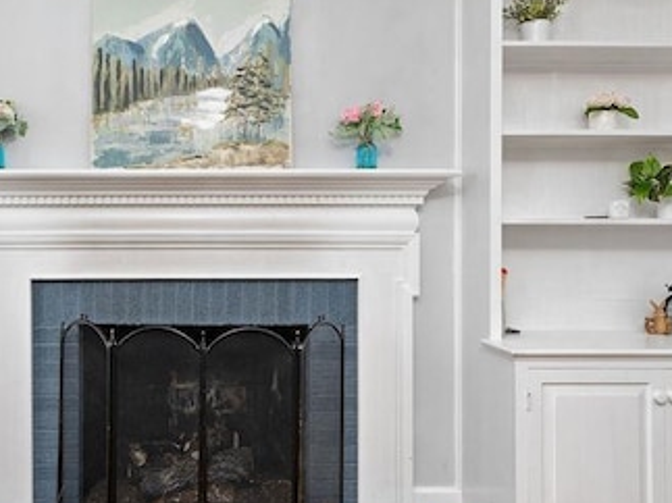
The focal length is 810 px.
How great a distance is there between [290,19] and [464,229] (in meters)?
1.09

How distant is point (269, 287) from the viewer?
3195mm

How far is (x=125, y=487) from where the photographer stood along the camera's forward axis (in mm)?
2845

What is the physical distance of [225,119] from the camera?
3.17 meters

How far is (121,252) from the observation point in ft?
10.2

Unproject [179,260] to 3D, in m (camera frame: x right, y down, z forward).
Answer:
(-0.62, 0.04, 3.12)

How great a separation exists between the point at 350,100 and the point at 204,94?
0.59m

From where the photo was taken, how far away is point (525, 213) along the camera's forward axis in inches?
131

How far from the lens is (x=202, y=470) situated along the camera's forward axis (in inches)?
108

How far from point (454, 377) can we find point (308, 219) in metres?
0.87

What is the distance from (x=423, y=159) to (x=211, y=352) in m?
1.18

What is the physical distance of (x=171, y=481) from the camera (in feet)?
9.48

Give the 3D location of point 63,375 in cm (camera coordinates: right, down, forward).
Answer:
(-107, 49, 307)

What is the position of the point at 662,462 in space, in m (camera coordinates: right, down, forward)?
(1.06, 0.69, 2.79)

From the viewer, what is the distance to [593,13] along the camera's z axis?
11.0ft

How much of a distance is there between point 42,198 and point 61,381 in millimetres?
724

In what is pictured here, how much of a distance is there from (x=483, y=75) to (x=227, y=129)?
0.99m

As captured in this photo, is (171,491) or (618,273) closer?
(171,491)

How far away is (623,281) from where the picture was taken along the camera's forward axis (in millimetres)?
3395
